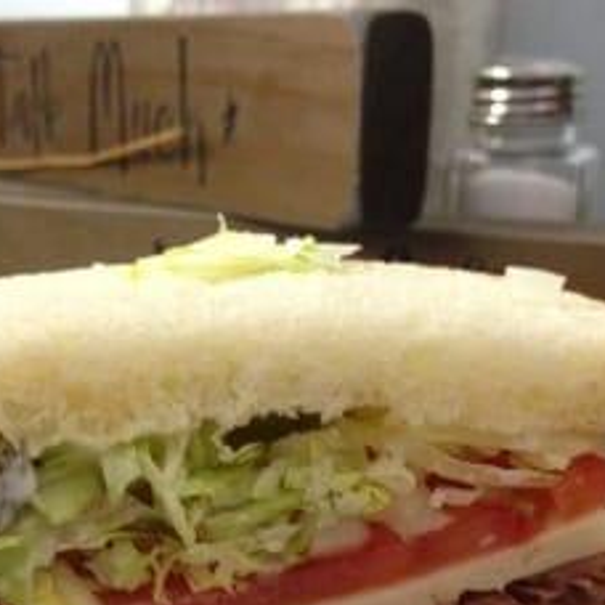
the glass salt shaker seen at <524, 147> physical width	5 centimeters
